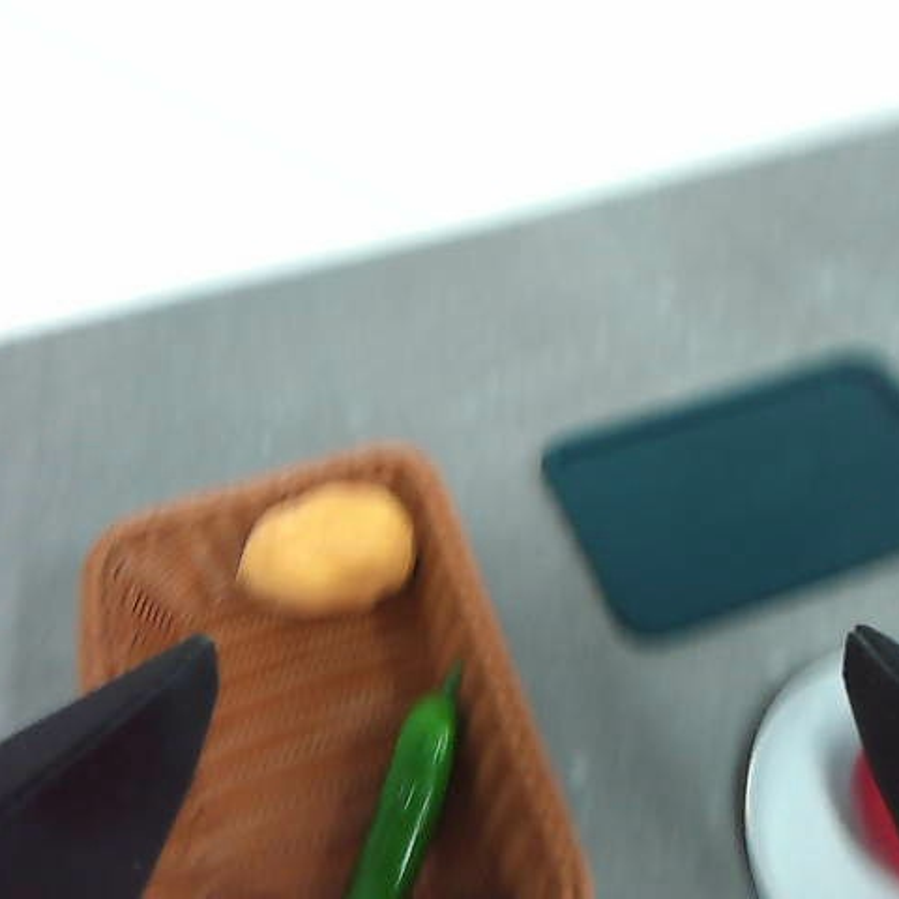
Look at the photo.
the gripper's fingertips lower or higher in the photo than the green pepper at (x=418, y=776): higher
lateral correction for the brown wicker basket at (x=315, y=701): left 119 millimetres
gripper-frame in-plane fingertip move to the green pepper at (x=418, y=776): left 55 millimetres, down 211 millimetres
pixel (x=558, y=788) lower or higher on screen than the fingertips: lower
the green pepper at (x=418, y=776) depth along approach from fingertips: 215 millimetres
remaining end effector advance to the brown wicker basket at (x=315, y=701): 278 millimetres
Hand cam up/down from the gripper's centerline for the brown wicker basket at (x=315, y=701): down
